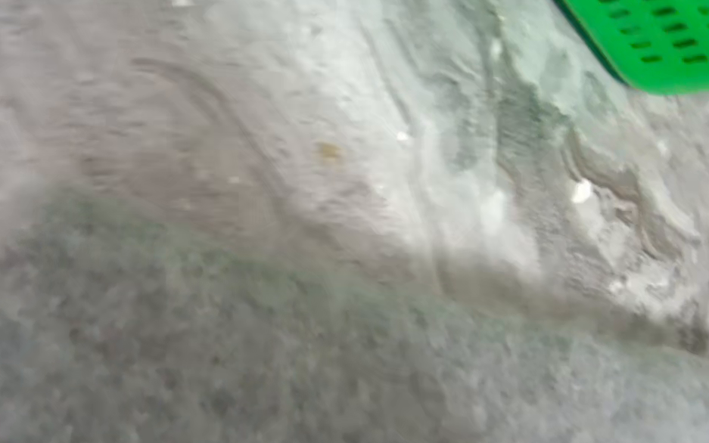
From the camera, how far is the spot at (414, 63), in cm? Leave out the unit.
16

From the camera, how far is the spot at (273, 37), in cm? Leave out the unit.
13

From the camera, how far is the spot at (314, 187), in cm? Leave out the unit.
13

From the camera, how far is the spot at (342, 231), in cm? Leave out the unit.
14

